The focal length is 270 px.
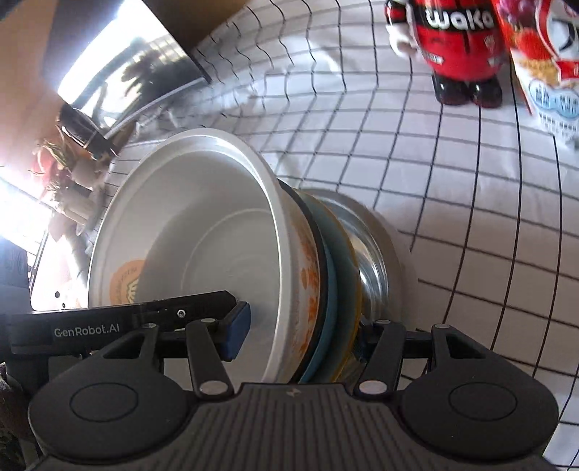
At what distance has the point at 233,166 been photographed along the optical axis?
119mm

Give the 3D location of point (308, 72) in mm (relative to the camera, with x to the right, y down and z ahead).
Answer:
(21, -252, 345)

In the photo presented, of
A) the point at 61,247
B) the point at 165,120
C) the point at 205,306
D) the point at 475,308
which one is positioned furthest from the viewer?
the point at 61,247

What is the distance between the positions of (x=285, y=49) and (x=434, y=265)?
372mm

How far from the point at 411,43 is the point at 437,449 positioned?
299 mm

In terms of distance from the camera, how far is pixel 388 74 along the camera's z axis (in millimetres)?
300

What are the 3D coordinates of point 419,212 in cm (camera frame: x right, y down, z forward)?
(11.6, -2.8, 23.2)

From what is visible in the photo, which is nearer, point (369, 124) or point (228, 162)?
point (228, 162)

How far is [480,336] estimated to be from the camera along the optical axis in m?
0.17

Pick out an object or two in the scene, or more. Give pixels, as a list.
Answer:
- steel bowl [369,261]

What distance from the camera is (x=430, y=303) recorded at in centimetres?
19.9

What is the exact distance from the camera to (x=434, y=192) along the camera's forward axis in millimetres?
231

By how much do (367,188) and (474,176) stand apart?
0.11 m

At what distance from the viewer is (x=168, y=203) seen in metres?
0.14

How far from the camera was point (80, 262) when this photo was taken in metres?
0.58

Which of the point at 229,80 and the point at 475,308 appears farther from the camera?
the point at 229,80

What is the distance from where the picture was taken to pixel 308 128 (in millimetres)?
349

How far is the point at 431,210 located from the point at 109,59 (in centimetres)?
69.0
